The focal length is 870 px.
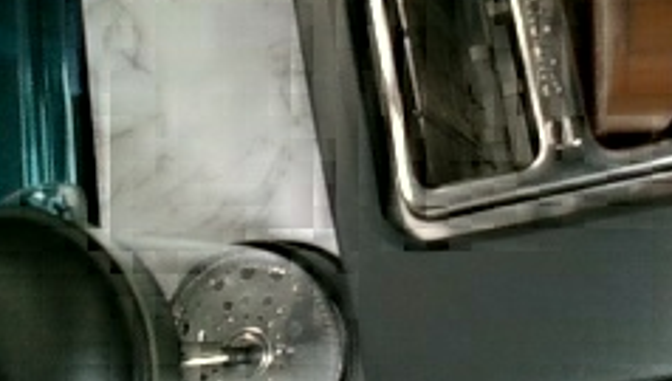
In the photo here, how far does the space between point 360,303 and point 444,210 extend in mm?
33

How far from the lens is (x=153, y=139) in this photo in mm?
476

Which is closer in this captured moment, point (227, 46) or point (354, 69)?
point (354, 69)

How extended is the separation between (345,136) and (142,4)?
283mm

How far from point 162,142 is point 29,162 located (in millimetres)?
85

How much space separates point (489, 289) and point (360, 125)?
58 millimetres

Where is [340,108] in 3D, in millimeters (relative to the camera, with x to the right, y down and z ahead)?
(1, -23, 242)

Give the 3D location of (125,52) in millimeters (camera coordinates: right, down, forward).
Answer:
(-113, -75, 489)

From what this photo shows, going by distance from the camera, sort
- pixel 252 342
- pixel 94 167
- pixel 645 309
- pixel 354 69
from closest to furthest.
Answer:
pixel 645 309 < pixel 354 69 < pixel 252 342 < pixel 94 167

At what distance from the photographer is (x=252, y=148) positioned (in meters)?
0.453

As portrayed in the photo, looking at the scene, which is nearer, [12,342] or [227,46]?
[12,342]

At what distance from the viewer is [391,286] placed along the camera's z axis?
9.03 inches

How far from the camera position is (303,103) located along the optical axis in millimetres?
446

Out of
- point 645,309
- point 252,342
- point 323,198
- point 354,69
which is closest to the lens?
point 645,309

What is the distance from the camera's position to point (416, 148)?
24.1 centimetres

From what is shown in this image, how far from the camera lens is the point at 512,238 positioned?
22.0 cm

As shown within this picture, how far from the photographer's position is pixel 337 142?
0.790ft

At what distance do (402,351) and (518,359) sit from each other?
0.099 feet

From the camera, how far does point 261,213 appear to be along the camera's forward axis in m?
0.447

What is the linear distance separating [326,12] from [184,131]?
0.238m

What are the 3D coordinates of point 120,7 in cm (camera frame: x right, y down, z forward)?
(-11.7, -10.1, 49.4)

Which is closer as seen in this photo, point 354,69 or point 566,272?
point 566,272

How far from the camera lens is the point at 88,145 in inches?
19.60
